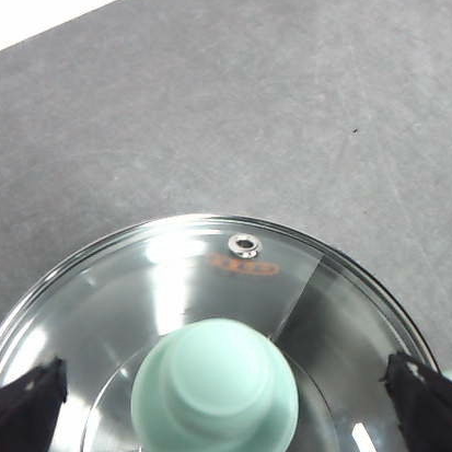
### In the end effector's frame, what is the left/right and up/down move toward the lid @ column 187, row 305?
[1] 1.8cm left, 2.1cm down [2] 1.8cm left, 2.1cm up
[1] 1.8cm left, 2.1cm down

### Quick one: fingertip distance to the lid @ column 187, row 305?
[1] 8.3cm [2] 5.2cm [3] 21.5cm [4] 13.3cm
[1] 8.3cm

